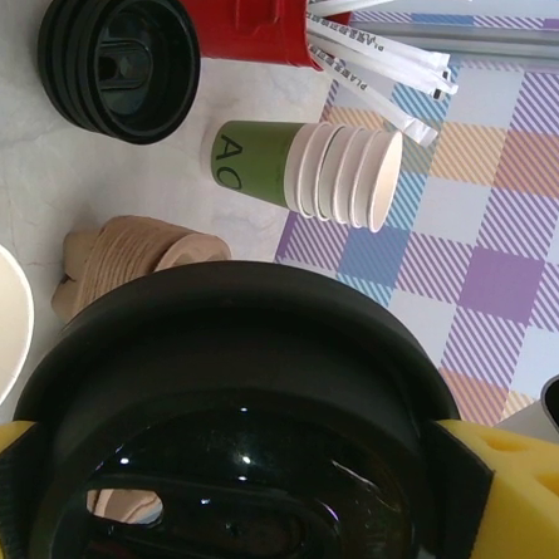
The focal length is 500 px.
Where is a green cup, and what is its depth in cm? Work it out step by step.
Pixel: (250, 153)
Edge pixels: (249, 195), (259, 123)
Span in the image = √((259 - 249)² + (195 - 123)²) = 73 px
Physical span ≈ 6.6 cm
Depth = focal length × physical span / span in the image = 500 × 6.6 / 73 = 45.2 cm
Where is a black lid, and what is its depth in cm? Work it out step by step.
Pixel: (118, 43)
Edge pixels: (37, 52), (198, 70)
Span in the image = √((198 - 37)² + (70 - 52)²) = 162 px
Physical span ≈ 9.9 cm
Depth = focal length × physical span / span in the image = 500 × 9.9 / 162 = 30.6 cm
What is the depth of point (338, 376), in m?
0.08
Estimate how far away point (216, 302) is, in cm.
8.6
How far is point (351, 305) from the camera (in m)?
0.09
